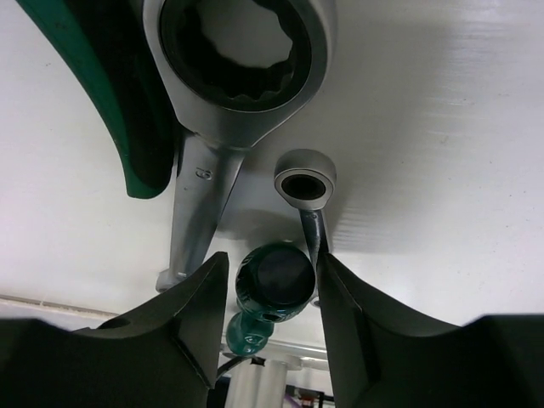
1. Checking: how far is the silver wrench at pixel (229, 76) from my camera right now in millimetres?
The depth is 70 mm.
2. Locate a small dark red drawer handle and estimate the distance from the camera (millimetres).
I can't see the small dark red drawer handle here.
